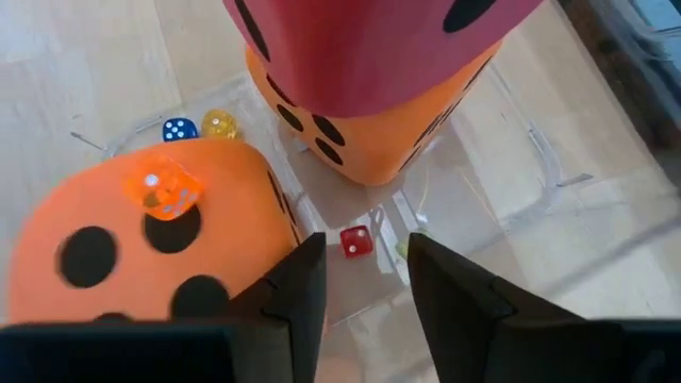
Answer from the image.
- front-most of the surface at (x=56, y=72), the surface at (x=529, y=306): The surface at (x=529, y=306).
- Euclidean the surface at (x=56, y=72)–the surface at (x=27, y=43): 2.9 centimeters.
- true distance the surface at (x=673, y=257) to the surface at (x=548, y=351): 20.1 centimeters.
- measured depth of the surface at (x=673, y=257): 18.1 centimeters.
- depth of the surface at (x=548, y=351): 4.6 centimeters.
- the surface at (x=529, y=306) to the surface at (x=508, y=116) dist: 16.4 centimeters.
- depth to the surface at (x=508, y=116): 19.9 centimeters.
